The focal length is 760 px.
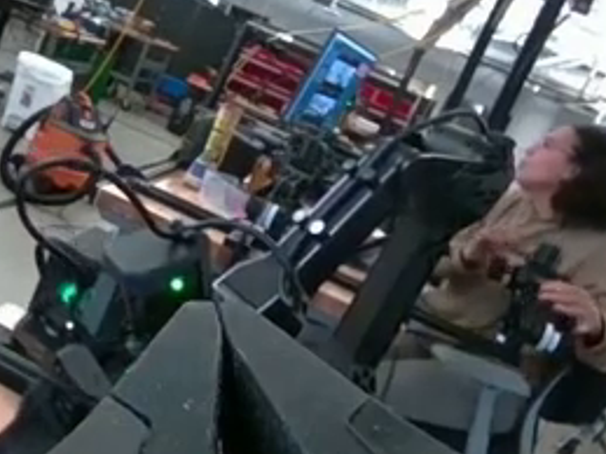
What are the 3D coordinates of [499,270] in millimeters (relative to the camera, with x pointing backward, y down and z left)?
(-1817, 96, -426)

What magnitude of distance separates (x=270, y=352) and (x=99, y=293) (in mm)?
483

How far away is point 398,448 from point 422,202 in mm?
628

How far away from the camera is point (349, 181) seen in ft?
2.189

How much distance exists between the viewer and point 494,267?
5.965 feet

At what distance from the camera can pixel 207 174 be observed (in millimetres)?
2165

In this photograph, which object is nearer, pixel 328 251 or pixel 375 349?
pixel 328 251

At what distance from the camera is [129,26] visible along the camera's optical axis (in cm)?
497.6

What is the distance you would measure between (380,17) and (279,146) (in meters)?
3.086

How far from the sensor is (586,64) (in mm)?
5174

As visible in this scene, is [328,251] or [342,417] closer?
[342,417]

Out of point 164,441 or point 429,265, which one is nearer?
point 164,441

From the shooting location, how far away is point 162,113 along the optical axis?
5.119 metres

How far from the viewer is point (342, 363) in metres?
0.728

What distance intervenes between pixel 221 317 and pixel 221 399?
1.6 cm

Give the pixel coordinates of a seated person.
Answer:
(562, 246)

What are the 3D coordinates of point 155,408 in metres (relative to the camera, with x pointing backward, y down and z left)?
(-0.071, 0.017, 0.014)

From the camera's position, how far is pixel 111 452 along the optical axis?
0.062m
